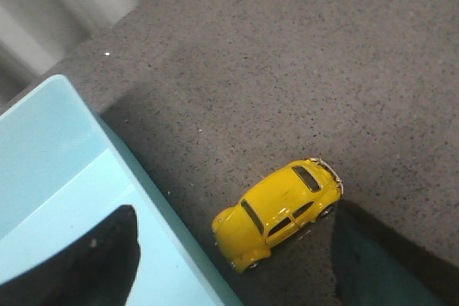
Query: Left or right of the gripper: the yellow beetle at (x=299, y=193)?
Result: Right.
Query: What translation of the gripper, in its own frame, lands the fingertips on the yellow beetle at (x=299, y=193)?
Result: 5.1 cm to the right, 5.7 cm down, 13.9 cm forward.
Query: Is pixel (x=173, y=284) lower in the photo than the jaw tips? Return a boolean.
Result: True.
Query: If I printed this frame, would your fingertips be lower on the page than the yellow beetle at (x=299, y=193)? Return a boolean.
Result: True.
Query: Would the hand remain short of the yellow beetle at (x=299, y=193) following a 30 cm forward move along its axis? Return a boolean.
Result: False
